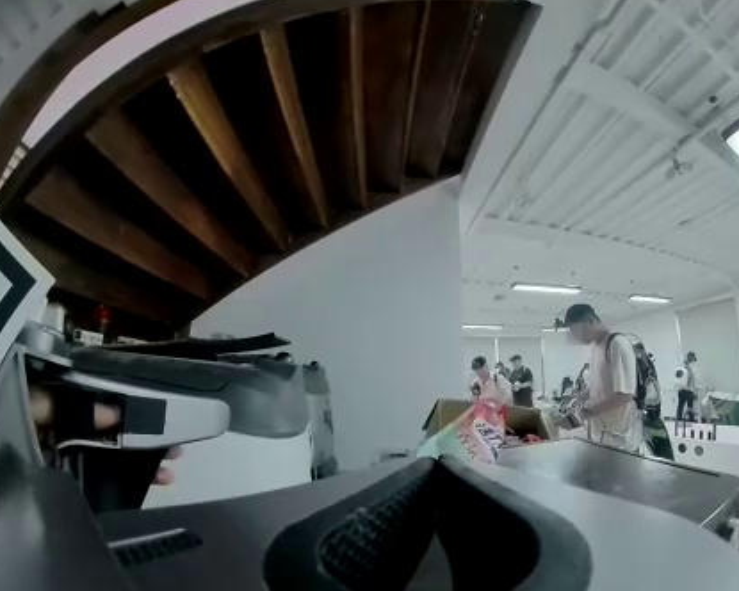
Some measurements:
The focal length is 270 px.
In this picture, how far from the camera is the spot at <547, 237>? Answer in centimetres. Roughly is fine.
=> 257 centimetres.
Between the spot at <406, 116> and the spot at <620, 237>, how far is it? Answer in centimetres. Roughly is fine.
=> 303 centimetres.
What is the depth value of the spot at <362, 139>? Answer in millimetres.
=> 1343 millimetres.
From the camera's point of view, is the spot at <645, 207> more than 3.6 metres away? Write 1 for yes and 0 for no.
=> 0
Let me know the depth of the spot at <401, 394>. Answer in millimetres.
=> 1646 millimetres.
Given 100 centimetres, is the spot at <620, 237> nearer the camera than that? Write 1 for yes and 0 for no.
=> 0
